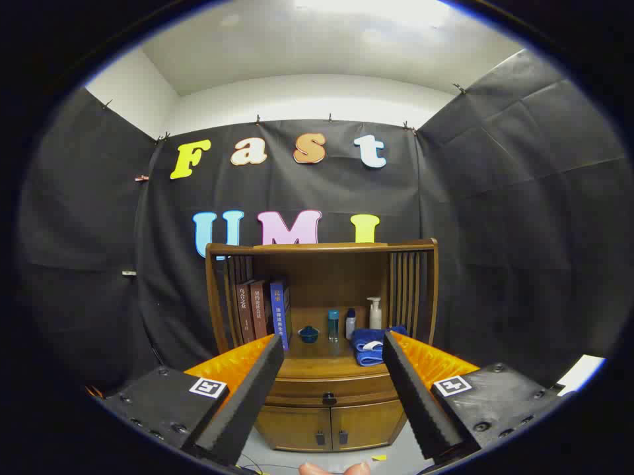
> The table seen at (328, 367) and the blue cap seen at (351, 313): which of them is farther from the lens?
the blue cap
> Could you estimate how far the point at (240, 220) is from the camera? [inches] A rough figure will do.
45 inches
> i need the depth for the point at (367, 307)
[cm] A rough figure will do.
79 centimeters
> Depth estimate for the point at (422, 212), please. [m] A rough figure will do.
1.21 meters
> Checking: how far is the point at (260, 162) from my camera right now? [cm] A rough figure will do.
122 centimeters
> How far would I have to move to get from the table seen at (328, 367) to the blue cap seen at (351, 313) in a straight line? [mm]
257 millimeters
